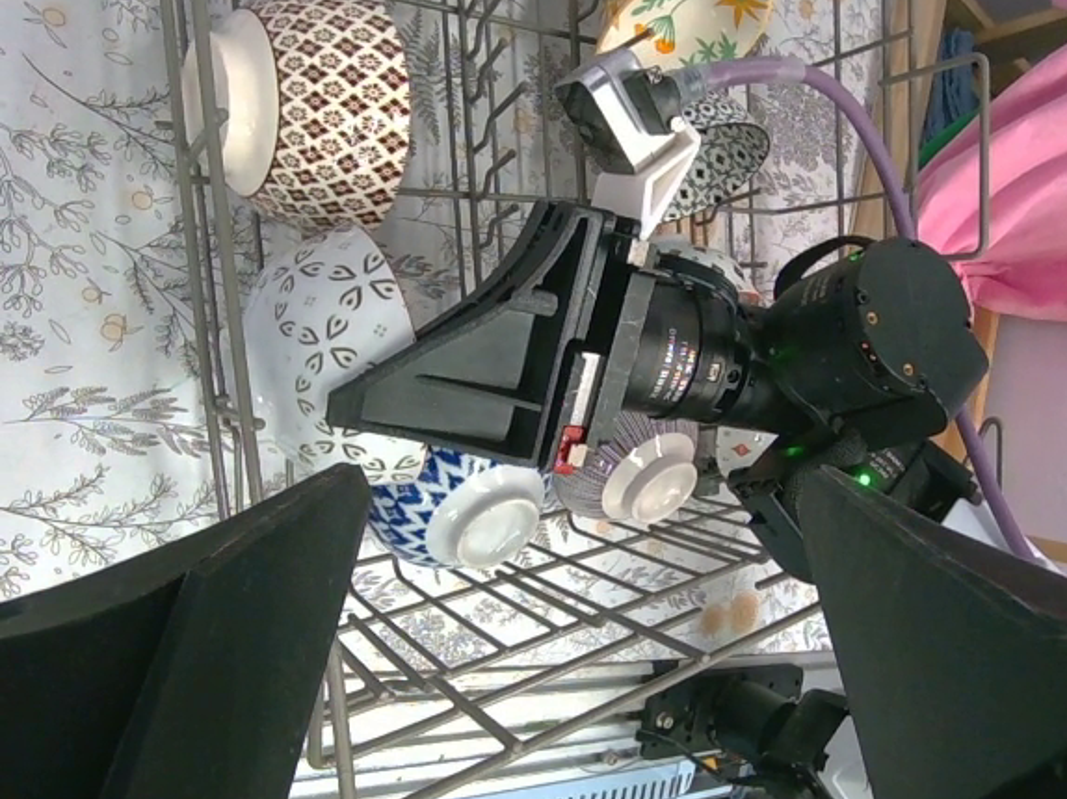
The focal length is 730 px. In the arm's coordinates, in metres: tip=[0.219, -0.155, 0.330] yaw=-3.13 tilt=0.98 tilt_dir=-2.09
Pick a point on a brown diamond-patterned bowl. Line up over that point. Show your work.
Brown diamond-patterned bowl: pixel (341, 153)
Spot straight below the gripper: (339, 417)
Offset right in the picture ≈ 0.016 m
Offset up in the picture ≈ 0.104 m
Picture right, in the arm's axes = (cos(yaw), sin(yaw)) = (cos(-3.13), sin(-3.13)) = (-1.000, -0.012)
Picture up, in the arm's axes = (-sin(yaw), cos(yaw)) = (0.012, -1.000)
Move = offset right × picture right + offset up × picture up = 0.016 × (-1.000, -0.012) + 0.104 × (0.012, -1.000) = (-0.015, -0.104) m
Target = tip + move = (0.219, -0.155) + (-0.015, -0.104) = (0.204, -0.259) m
Length of the move = √((-0.015)² + (-0.104)²) = 0.105 m
Lined up before the move (within 0.02 m)? 0.105 ≥ 0.02, so no
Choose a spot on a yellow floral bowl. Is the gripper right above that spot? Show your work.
Yellow floral bowl: pixel (703, 0)
Spot straight below the gripper: (339, 417)
Offset right in the picture ≈ 0.280 m
Offset up in the picture ≈ 0.254 m
Picture right, in the arm's axes = (cos(yaw), sin(yaw)) = (cos(-3.13), sin(-3.13)) = (-1.000, -0.012)
Picture up, in the arm's axes = (-sin(yaw), cos(yaw)) = (0.012, -1.000)
Move = offset right × picture right + offset up × picture up = 0.280 × (-1.000, -0.012) + 0.254 × (0.012, -1.000) = (-0.277, -0.257) m
Target = tip + move = (0.219, -0.155) + (-0.277, -0.257) = (-0.058, -0.412) m
Length of the move = √((-0.277)² + (-0.257)²) = 0.378 m
Lined up (within 0.02 m)? 0.378 ≥ 0.02, so no
